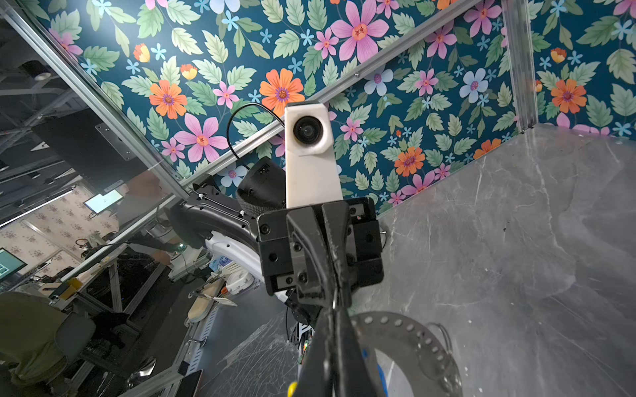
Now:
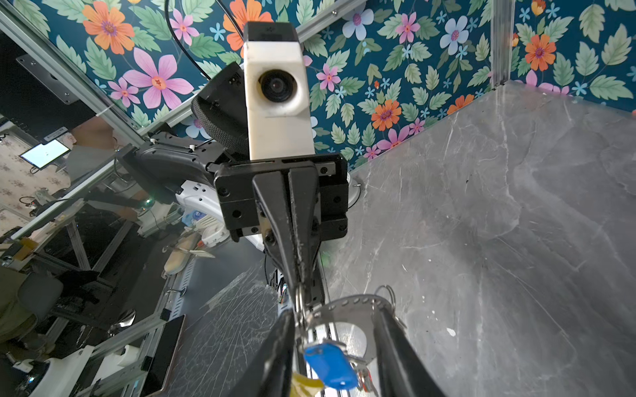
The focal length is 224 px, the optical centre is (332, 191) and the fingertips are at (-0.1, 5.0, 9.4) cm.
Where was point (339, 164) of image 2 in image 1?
[366, 205]
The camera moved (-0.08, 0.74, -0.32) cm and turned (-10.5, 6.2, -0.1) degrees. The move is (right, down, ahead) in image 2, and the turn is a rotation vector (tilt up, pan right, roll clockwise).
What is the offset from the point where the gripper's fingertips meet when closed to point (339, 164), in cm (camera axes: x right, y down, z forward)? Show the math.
In image 1: (366, 205)
Lens distortion: small, but non-square pixels can throw off triangulation
Depth ≈ 18.8 cm
Right of the camera ≈ 0.5 cm
Down from the camera ≈ -2.1 cm
From the fingertips = (right, down, depth) − fingertips = (0.5, -2.1, 18.8) − (-0.1, 5.0, 9.4) = (0.6, -7.1, 9.4) cm
If I closed now, would that point be between the fingertips? no
